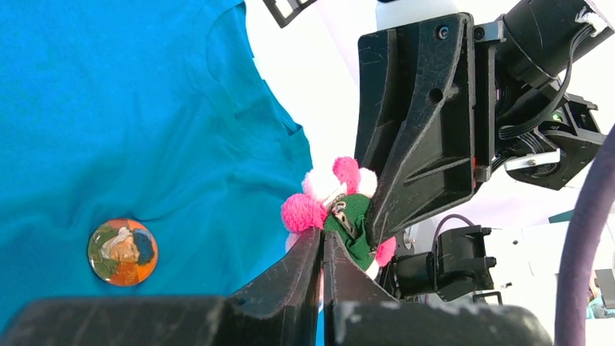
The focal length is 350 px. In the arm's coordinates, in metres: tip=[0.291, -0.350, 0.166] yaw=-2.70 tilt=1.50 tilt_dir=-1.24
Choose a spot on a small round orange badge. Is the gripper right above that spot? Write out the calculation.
Small round orange badge: pixel (123, 246)
Spot straight below the gripper: (139, 288)
Error right in the image ≈ -0.018 m
Error up in the image ≈ 0.022 m
Image right, in the arm's axes = (cos(yaw), sin(yaw)) = (cos(-2.70), sin(-2.70)) = (-0.904, -0.427)
Image up, in the arm's axes = (-sin(yaw), cos(yaw)) = (0.427, -0.904)
Move = error right * image right + error up * image up = -0.018 * (-0.904, -0.427) + 0.022 * (0.427, -0.904) = (0.026, -0.012) m
Target = tip + move = (0.291, -0.350) + (0.026, -0.012) = (0.317, -0.362) m
Distance to move = sqrt(0.026^2 + (-0.012)^2) = 0.029 m
Lined up (within 0.02 m)? 0.029 >= 0.02, so no
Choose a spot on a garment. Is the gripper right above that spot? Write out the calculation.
Garment: pixel (148, 136)
Spot straight below the gripper: (139, 288)
Error right in the image ≈ -0.028 m, ignoring height (the point only appears right of the landing spot because of the viewpoint)
Error up in the image ≈ 0.106 m
Image right, in the arm's axes = (cos(yaw), sin(yaw)) = (cos(-2.70), sin(-2.70)) = (-0.904, -0.427)
Image up, in the arm's axes = (-sin(yaw), cos(yaw)) = (0.427, -0.904)
Move = error right * image right + error up * image up = -0.028 * (-0.904, -0.427) + 0.106 * (0.427, -0.904) = (0.071, -0.084) m
Target = tip + move = (0.291, -0.350) + (0.071, -0.084) = (0.362, -0.434) m
Distance to move = sqrt(0.071^2 + (-0.084)^2) = 0.110 m
Lined up (within 0.02 m)? 0.110 >= 0.02, so no
